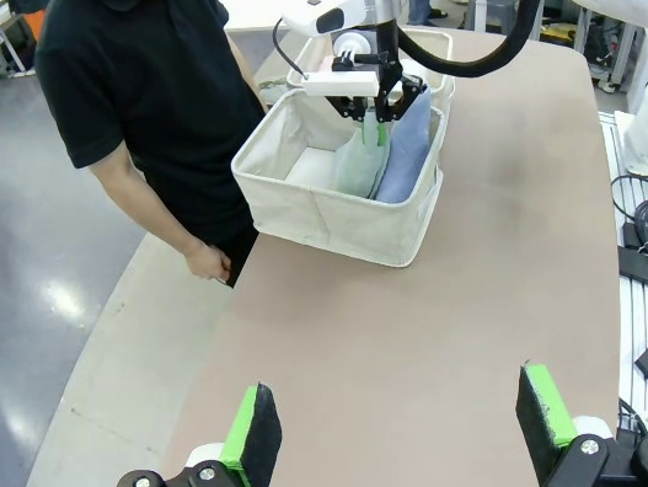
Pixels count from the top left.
Prompt: Please report the distance between the lens and pixel (233, 257).
[A] 51.9 centimetres
[B] 108.8 centimetres
[C] 228.1 centimetres
[D] 478.2 centimetres
Response: [B]

Prompt: Distance of pixel (123, 231) from the lens?
[A] 113.8 centimetres
[B] 207.8 centimetres
[C] 62.3 centimetres
[D] 379.5 centimetres
Response: [B]

Prompt: Along the viewing direction, how far away is pixel (38, 464)?
[A] 139.9 centimetres
[B] 446.1 centimetres
[C] 249.8 centimetres
[D] 796.7 centimetres
Response: [A]

